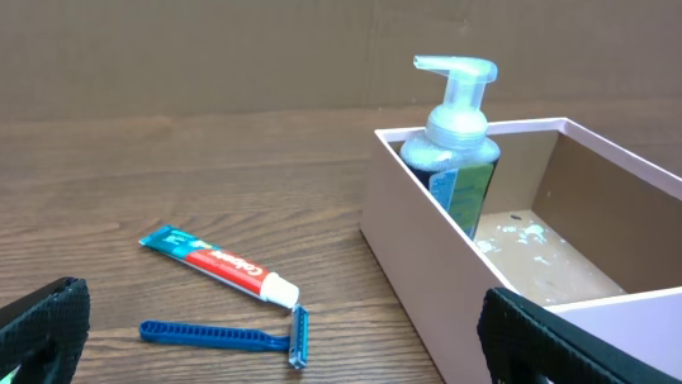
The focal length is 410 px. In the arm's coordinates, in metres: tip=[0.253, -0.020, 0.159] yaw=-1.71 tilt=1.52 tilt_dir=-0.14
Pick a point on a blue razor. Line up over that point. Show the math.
Blue razor: at (159, 332)
Going straight down, the gripper lands: below the image
Offset right in the image ≈ -0.077 m
Offset up in the image ≈ 0.114 m
Image right, in the arm's axes = (cos(yaw), sin(yaw)) = (cos(-1.71), sin(-1.71)) = (-0.139, -0.990)
Image up, in the arm's axes = (-sin(yaw), cos(yaw)) = (0.990, -0.139)
Move = offset right × image right + offset up × image up = -0.077 × (-0.139, -0.990) + 0.114 × (0.990, -0.139) = (0.124, 0.060) m
Goal = tip + move = (0.253, -0.020) + (0.124, 0.060) = (0.377, 0.040) m
Length of the move = √(0.124² + 0.060²) = 0.138 m
Lined up before the move (within 0.02 m)? 0.138 ≥ 0.02, so no
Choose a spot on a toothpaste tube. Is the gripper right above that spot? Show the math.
Toothpaste tube: at (173, 242)
Going straight down, the gripper lands: below the image
Offset right in the image ≈ -0.087 m
Offset up in the image ≈ 0.201 m
Image right, in the arm's axes = (cos(yaw), sin(yaw)) = (cos(-1.71), sin(-1.71)) = (-0.139, -0.990)
Image up, in the arm's axes = (-sin(yaw), cos(yaw)) = (0.990, -0.139)
Move = offset right × image right + offset up × image up = -0.087 × (-0.139, -0.990) + 0.201 × (0.990, -0.139) = (0.211, 0.058) m
Goal = tip + move = (0.253, -0.020) + (0.211, 0.058) = (0.464, 0.038) m
Length of the move = √(0.211² + 0.058²) = 0.219 m
Lined up (within 0.02 m)? 0.219 ≥ 0.02, so no
